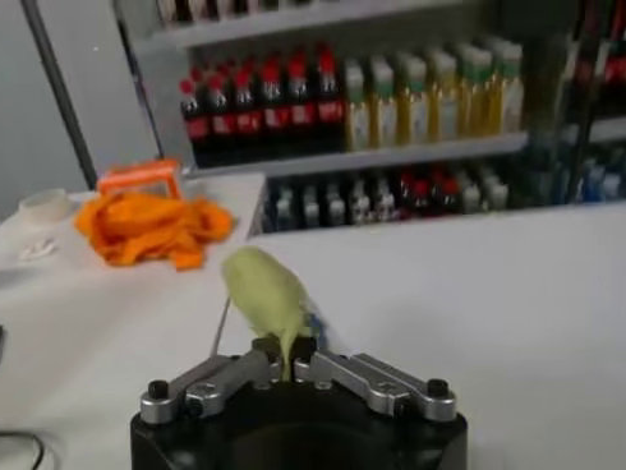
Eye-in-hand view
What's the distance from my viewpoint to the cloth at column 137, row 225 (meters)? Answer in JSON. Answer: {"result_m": 0.681}
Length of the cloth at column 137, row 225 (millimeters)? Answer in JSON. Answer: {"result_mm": 242}
